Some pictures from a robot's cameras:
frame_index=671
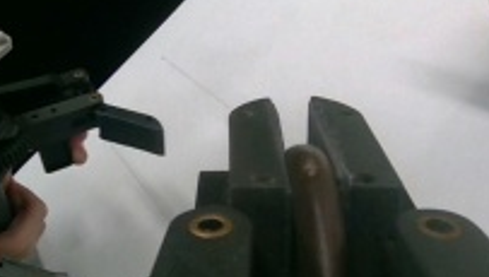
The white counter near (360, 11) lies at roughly 39.7 cm from the camera.
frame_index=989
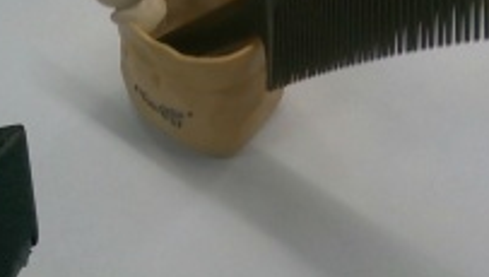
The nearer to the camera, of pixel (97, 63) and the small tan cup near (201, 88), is the small tan cup near (201, 88).
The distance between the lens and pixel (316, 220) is 25.4 cm.
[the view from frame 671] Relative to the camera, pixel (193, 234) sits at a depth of 7.1 cm.
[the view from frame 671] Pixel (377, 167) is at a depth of 8.7 cm.
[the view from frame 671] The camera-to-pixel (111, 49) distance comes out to 117.4 cm.
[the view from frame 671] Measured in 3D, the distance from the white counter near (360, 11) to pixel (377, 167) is 33.3 cm.
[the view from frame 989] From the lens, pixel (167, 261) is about 24.5 cm away.
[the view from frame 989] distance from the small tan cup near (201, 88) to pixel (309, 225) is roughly 8.5 cm
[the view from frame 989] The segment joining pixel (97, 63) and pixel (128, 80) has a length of 6.3 cm.
